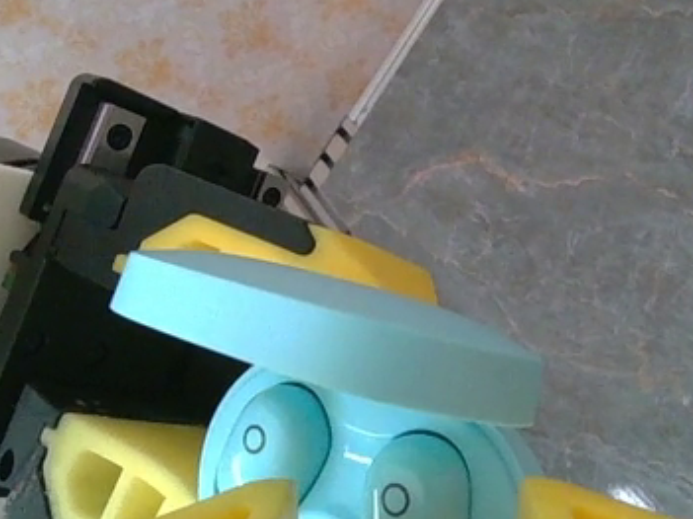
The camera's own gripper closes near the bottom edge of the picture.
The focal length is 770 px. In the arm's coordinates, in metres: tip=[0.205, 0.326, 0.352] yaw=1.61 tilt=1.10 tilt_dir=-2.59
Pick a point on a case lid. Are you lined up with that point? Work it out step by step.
Case lid: at (374, 344)
Spot straight below the gripper: (440, 517)
Offset right in the image ≈ 0.014 m, ignoring height (the point only appears left of the landing spot because of the viewpoint)
Offset up in the image ≈ 0.014 m
Image right, in the arm's axes = (cos(yaw), sin(yaw)) = (cos(1.61), sin(1.61)) = (-0.039, 0.999)
Image up, in the arm's axes = (-sin(yaw), cos(yaw)) = (-0.999, -0.039)
Move = offset right × image right + offset up × image up = 0.014 × (-0.039, 0.999) + 0.014 × (-0.999, -0.039) = (-0.015, 0.013) m
Target = tip + move = (0.205, 0.326) + (-0.015, 0.013) = (0.190, 0.339) m
Length of the move = √((-0.015)² + 0.013²) = 0.01985 m
Lined up (within 0.02 m)? 0.01985 < 0.02, so yes
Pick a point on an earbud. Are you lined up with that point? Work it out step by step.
Earbud: at (277, 439)
Spot straight below the gripper: (440, 517)
Offset right in the image ≈ -0.025 m
Offset up in the image ≈ 0.012 m
Image right, in the arm's axes = (cos(yaw), sin(yaw)) = (cos(1.61), sin(1.61)) = (-0.039, 0.999)
Image up, in the arm's axes = (-sin(yaw), cos(yaw)) = (-0.999, -0.039)
Move = offset right × image right + offset up × image up = -0.025 × (-0.039, 0.999) + 0.012 × (-0.999, -0.039) = (-0.011, -0.025) m
Target = tip + move = (0.205, 0.326) + (-0.011, -0.025) = (0.194, 0.301) m
Length of the move = √((-0.011)² + (-0.025)²) = 0.027 m
Lined up (within 0.02 m)? 0.027 ≥ 0.02, so no
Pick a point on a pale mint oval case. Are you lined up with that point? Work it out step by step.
Pale mint oval case: at (380, 397)
Spot straight below the gripper: (440, 517)
Offset right in the image ≈ 0.013 m, ignoring height (the point only appears left of the landing spot because of the viewpoint)
Offset up in the image ≈ 0.009 m
Image right, in the arm's axes = (cos(yaw), sin(yaw)) = (cos(1.61), sin(1.61)) = (-0.039, 0.999)
Image up, in the arm's axes = (-sin(yaw), cos(yaw)) = (-0.999, -0.039)
Move = offset right × image right + offset up × image up = 0.013 × (-0.039, 0.999) + 0.009 × (-0.999, -0.039) = (-0.009, 0.013) m
Target = tip + move = (0.205, 0.326) + (-0.009, 0.013) = (0.196, 0.339) m
Length of the move = √((-0.009)² + 0.013²) = 0.016 m
Lined up (within 0.02 m)? 0.016 < 0.02, so yes
